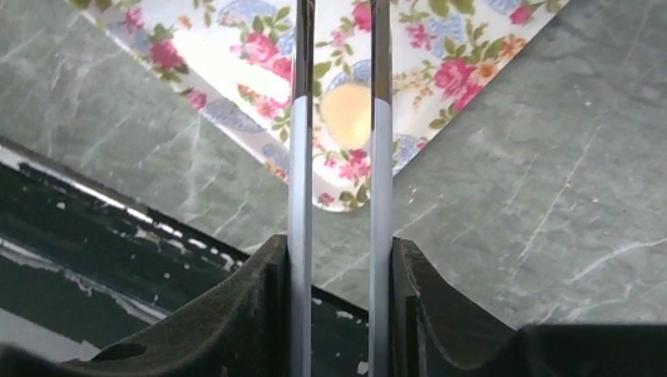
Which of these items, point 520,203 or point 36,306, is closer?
point 520,203

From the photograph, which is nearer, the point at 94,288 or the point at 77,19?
the point at 77,19

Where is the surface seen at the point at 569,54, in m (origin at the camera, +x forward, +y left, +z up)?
(0.270, -0.121, 0.069)

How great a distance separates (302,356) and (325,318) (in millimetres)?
236

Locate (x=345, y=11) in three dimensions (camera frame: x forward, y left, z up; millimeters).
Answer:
(274, -6, 90)

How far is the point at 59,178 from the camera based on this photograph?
0.34 metres

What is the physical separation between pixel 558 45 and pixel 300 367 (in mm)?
222

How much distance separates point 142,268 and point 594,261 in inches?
11.06

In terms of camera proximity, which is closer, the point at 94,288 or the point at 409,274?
the point at 409,274

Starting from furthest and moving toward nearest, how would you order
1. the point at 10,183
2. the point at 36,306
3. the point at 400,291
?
the point at 36,306 > the point at 10,183 > the point at 400,291

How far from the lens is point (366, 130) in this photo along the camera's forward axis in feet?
0.92

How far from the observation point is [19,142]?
13.28 inches

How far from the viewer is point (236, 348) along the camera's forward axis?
0.259 feet

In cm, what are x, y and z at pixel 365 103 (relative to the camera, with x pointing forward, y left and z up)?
(27.5, -1.7, 4.3)

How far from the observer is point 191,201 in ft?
1.10

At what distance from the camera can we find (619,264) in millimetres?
310

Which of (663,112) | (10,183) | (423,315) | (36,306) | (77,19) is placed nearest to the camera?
(423,315)

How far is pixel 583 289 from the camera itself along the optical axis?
320 millimetres

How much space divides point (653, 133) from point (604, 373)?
29.3 cm

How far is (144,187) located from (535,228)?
23.4cm

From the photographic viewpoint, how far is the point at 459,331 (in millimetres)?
81

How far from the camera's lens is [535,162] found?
11.58 inches
